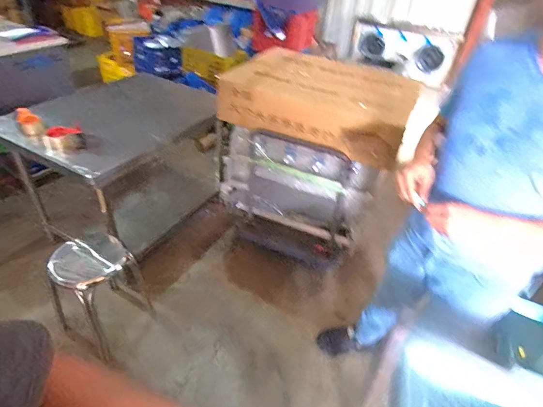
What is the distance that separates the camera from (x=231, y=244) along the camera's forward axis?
2056 millimetres

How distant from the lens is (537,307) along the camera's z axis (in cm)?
162.4

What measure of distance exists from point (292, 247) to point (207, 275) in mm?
487

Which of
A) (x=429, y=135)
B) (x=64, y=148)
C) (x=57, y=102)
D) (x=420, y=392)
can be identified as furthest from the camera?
(x=57, y=102)

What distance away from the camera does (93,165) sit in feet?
5.159

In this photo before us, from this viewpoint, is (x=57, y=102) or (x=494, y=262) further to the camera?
(x=57, y=102)

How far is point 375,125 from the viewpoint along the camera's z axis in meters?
1.483

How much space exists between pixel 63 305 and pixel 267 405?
1.064 metres

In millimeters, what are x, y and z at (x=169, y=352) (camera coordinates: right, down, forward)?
(-457, 669, 1606)

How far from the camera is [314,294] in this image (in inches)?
70.28

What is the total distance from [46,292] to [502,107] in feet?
6.019

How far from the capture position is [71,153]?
151.5cm

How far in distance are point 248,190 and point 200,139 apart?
70.7 cm

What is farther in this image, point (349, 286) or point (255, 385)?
point (349, 286)

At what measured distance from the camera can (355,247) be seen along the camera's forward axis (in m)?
1.937

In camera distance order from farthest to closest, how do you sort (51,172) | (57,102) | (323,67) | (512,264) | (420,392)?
(51,172) > (323,67) > (57,102) > (512,264) > (420,392)

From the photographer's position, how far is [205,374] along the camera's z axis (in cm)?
152.5

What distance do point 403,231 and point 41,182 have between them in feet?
7.570

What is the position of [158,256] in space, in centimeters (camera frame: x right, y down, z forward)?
(-63.6, 30.0, 200.6)

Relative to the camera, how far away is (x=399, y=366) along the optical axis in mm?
774

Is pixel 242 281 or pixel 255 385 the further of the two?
pixel 242 281

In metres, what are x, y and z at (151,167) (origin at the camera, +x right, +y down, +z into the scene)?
(-0.700, -0.214, 2.095)

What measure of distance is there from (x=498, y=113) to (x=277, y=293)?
4.288 ft
